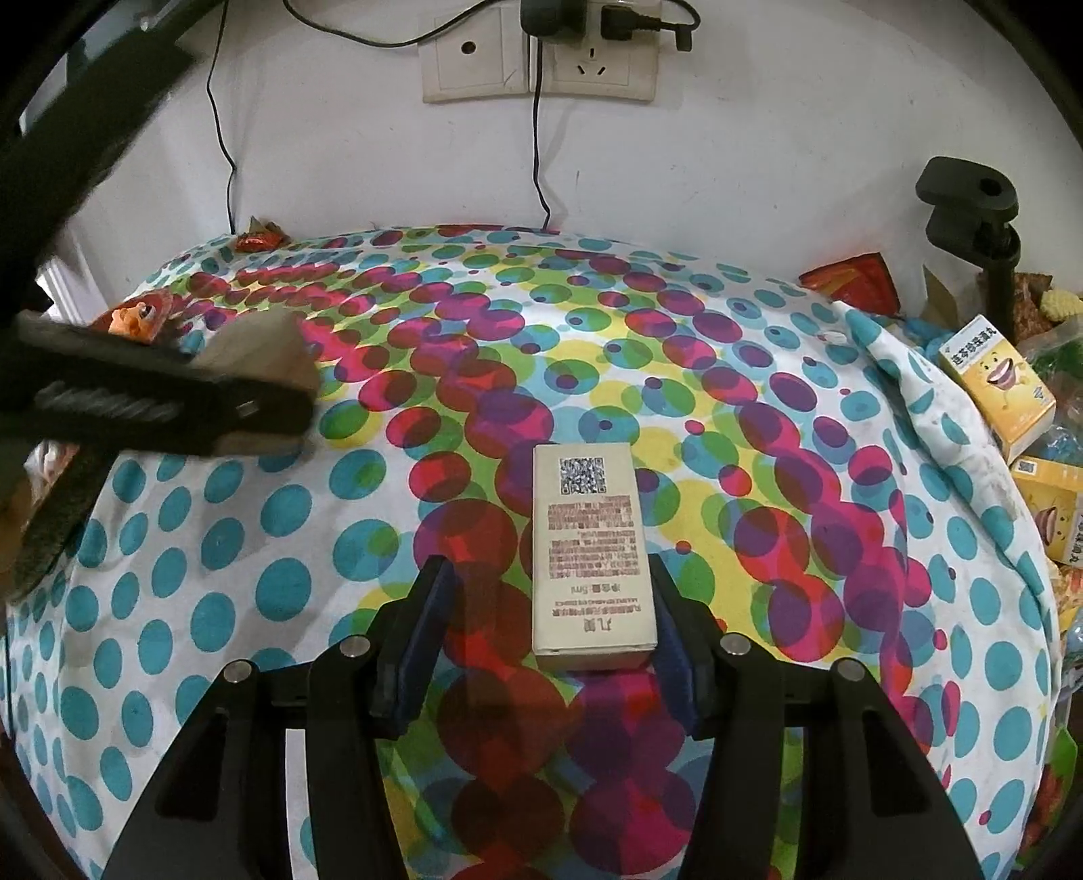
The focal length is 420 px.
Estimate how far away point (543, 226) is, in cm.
29.6
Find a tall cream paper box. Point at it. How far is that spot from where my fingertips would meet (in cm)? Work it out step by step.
Where the fingertips would meet: at (544, 574), depth ≈ 12.9 cm
Tall cream paper box: at (591, 556), depth ≈ 10.0 cm
Forward = object depth - fingertip depth = 10.0 - 12.9 = -2.9 cm
Right of the fingertips ≈ 1.2 cm
Down from the fingertips ≈ -1.3 cm
Straight-line distance = √(forward² + right² + down²) = √((-2.9)² + 1.2² + (-1.3)²) = 3.4 cm
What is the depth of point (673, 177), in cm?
23.6
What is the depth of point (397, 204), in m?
0.30
